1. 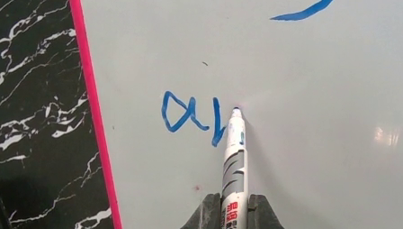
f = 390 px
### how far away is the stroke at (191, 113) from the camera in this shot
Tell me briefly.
It's roughly 20.6 cm from the lens.

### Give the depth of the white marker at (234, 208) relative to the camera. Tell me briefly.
Roughly 12.5 cm from the viewpoint.

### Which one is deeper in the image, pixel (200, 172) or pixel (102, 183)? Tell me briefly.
It would be pixel (102, 183).

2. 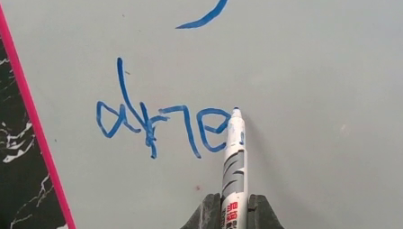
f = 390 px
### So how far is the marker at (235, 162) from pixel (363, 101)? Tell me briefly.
~7.7 cm

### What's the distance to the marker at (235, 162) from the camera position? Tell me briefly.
Maybe 15.6 cm.

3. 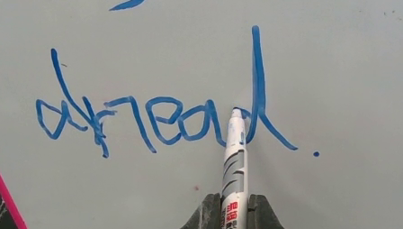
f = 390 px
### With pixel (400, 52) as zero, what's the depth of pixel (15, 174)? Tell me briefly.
Pixel (15, 174) sits 9.1 cm further back.

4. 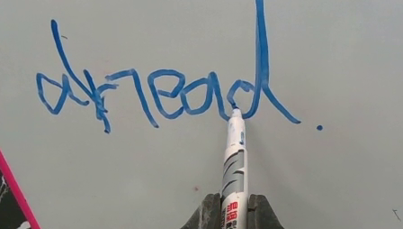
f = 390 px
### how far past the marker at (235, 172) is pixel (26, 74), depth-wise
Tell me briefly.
7.2 cm behind.

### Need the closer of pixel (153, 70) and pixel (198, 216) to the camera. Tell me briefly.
Pixel (198, 216) is closer.

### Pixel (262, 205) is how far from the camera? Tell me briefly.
That's 12.4 cm.

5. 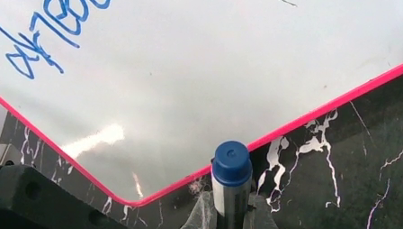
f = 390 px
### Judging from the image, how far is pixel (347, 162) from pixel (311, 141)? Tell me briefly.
The distance is about 3.2 cm.

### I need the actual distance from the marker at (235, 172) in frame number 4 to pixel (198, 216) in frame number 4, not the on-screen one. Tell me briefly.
Looks like 3.9 cm.

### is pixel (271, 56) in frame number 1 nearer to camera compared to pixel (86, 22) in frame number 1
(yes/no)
yes

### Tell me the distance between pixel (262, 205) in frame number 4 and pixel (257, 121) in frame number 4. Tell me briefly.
approx 8.0 cm

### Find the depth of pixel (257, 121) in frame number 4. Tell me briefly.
That's 20.0 cm.

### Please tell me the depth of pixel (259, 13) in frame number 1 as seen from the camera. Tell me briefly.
Roughly 16.7 cm from the viewpoint.

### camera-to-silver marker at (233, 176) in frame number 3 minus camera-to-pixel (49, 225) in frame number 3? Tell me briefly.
Approximately -11.6 cm.

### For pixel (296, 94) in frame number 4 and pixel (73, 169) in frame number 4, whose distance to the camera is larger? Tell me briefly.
Pixel (73, 169) in frame number 4 sits farther back.

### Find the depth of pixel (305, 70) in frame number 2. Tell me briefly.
18.8 cm or so.

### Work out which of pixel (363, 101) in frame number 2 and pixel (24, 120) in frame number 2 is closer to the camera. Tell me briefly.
Pixel (363, 101) in frame number 2, by the look of it.

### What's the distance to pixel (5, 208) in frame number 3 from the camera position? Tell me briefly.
It's about 37.1 cm away.

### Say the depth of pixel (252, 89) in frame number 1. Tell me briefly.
Pixel (252, 89) in frame number 1 sits about 18.5 cm away.

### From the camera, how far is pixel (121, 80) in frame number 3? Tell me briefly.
Its depth is about 20.3 cm.

